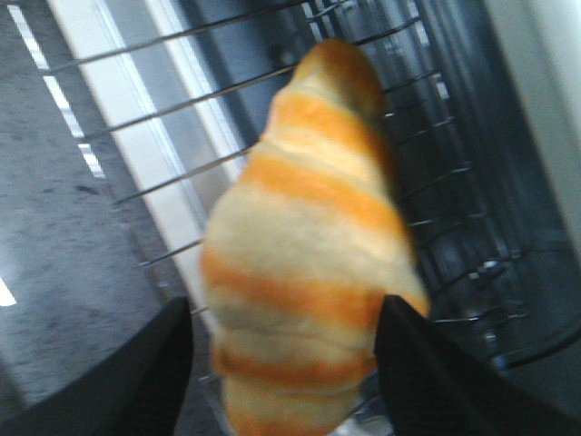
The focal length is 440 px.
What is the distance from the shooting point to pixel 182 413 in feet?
0.757

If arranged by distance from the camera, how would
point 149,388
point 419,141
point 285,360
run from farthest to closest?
point 419,141
point 285,360
point 149,388

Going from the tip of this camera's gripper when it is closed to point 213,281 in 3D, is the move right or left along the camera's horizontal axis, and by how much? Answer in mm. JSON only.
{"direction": "left", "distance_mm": 23}

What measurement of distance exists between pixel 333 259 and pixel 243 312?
0.096ft

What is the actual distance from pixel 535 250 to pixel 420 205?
63 mm

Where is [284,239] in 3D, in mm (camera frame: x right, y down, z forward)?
(-3, 9, 126)

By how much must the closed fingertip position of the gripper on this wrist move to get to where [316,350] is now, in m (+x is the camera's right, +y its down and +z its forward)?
(0.005, 0.007, 0.005)

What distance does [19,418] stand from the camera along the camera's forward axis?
67 millimetres

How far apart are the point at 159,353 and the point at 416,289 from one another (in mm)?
78

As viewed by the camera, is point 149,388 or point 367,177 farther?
point 367,177

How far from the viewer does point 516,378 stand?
0.856 feet

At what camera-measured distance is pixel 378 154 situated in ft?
0.481

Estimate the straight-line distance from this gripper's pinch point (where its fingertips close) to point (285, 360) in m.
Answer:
0.012

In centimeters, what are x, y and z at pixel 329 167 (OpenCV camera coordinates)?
(1.1, -1.3, 13.6)

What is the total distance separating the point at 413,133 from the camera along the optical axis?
0.245m

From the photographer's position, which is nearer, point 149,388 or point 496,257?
point 149,388

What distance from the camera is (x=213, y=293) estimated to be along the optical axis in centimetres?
12.5

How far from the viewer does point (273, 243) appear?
12.6cm

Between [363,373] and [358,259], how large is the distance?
0.105 ft

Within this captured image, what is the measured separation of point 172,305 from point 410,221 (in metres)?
0.173

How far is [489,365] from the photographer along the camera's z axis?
79 millimetres

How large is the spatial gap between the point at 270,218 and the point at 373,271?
0.033m

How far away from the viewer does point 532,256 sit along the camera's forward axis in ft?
0.789

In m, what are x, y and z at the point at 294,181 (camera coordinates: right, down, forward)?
(0.000, -0.008, 0.131)

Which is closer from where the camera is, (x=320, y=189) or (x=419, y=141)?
(x=320, y=189)

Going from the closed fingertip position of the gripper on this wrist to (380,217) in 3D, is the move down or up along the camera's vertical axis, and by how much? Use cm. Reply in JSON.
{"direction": "up", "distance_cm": 2.9}

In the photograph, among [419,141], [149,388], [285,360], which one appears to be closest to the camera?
[149,388]
